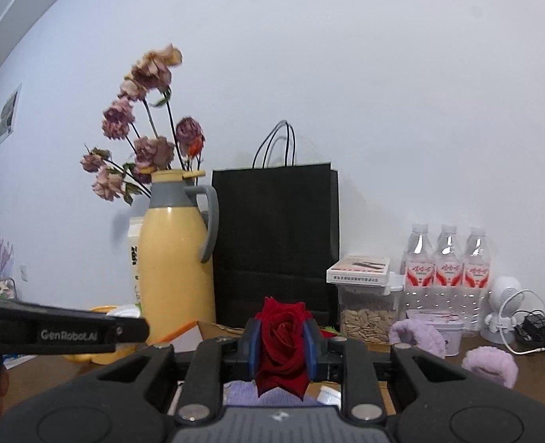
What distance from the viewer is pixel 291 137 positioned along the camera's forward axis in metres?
0.643

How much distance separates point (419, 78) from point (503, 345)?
1.925ft

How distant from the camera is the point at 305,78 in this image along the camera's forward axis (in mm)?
625

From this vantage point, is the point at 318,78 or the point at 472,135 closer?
the point at 472,135

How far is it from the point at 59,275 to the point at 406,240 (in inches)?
51.16

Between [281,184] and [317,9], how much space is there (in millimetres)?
495

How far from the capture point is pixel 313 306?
20.24 inches

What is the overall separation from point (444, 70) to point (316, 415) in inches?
27.80

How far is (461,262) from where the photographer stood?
19.24 inches

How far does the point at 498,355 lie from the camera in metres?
0.278

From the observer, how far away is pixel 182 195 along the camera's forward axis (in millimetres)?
484

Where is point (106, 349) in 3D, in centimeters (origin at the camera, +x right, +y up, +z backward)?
(-8.0, -5.8, -11.4)

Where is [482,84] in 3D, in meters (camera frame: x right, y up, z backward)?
(0.459, 0.325, -0.481)

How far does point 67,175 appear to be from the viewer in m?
0.967

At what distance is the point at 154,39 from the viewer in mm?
793

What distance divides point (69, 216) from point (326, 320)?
3.383 ft

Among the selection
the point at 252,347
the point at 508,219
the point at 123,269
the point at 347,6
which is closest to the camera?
the point at 252,347

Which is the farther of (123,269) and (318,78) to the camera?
(123,269)

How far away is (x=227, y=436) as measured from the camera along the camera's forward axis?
0.045 metres

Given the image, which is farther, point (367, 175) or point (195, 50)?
point (195, 50)

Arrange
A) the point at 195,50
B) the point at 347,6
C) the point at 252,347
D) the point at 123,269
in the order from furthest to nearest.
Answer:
1. the point at 123,269
2. the point at 195,50
3. the point at 347,6
4. the point at 252,347

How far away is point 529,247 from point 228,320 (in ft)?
2.247

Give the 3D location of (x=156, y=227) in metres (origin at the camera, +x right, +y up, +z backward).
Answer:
(-0.193, -0.006, -0.466)
